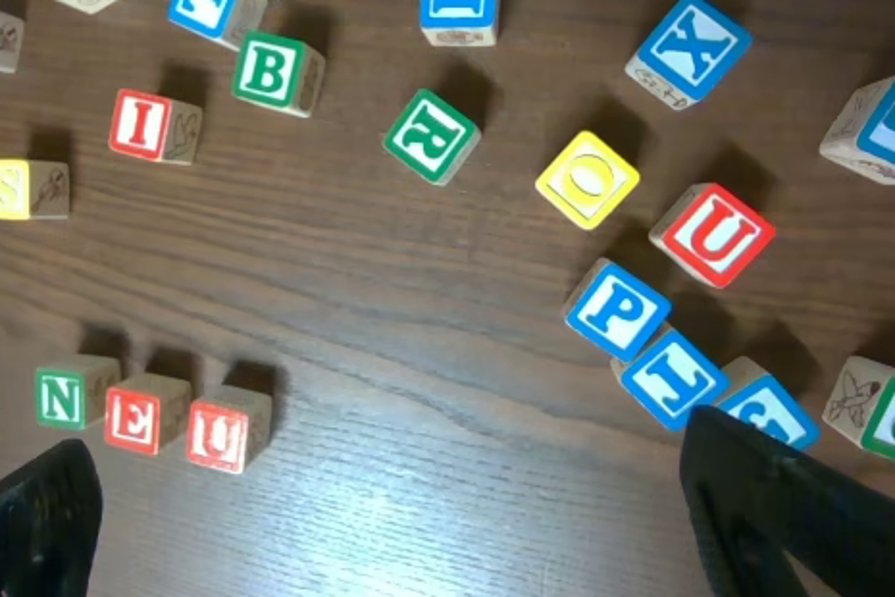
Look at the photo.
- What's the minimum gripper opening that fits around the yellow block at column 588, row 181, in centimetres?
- 2.9 centimetres
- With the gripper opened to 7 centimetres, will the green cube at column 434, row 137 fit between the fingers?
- Yes
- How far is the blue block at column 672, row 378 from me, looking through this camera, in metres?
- 0.243 metres
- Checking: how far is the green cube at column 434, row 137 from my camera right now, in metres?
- 0.261 metres
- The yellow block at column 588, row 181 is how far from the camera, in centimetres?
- 24.7 centimetres
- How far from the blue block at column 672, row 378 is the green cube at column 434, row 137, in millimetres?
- 135 millimetres
